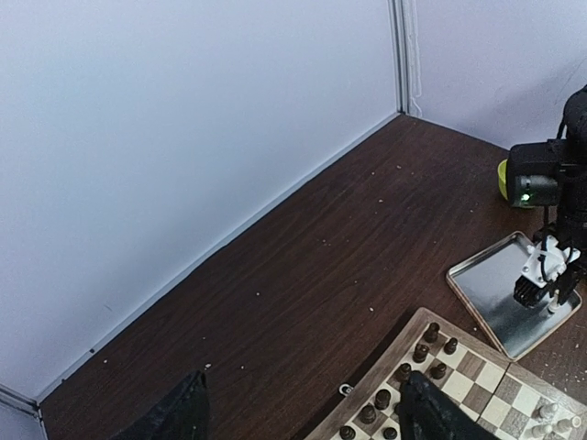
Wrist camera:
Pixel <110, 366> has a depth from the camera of 43.1 centimetres.
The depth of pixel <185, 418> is 7.3 centimetres.
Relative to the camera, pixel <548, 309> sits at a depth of 34.3 centimetres.
